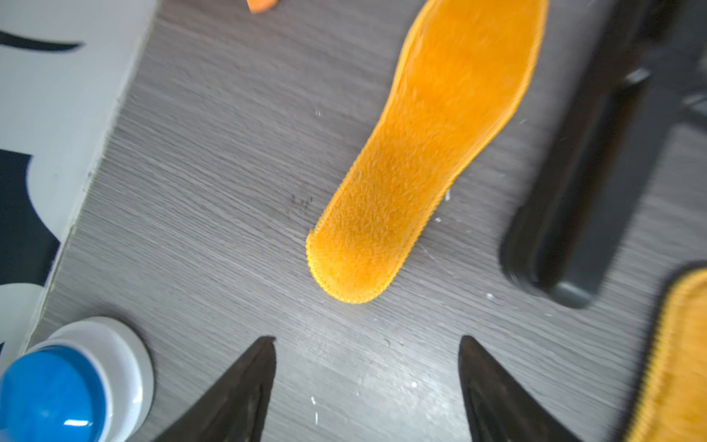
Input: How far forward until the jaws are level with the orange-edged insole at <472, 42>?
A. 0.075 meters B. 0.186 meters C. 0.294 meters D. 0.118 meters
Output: D
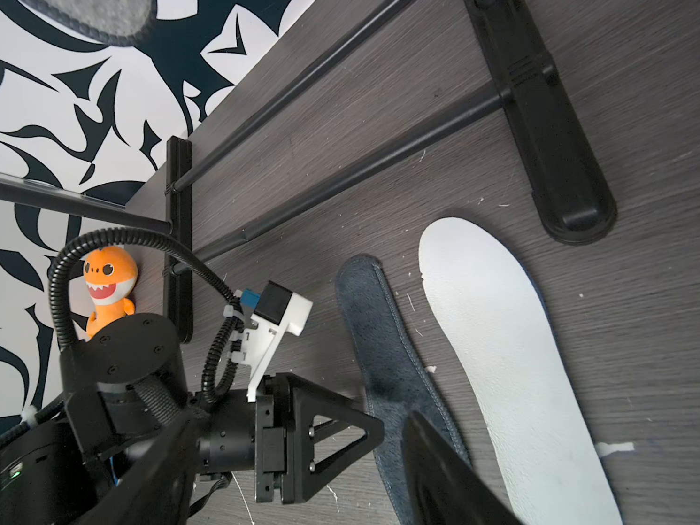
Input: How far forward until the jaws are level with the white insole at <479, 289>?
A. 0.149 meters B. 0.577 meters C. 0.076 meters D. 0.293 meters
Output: A
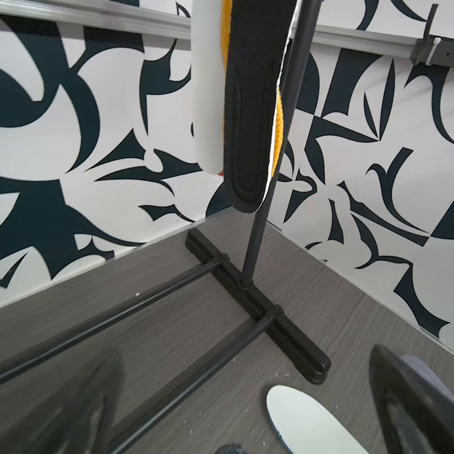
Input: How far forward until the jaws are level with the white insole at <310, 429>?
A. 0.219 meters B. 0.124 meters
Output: B
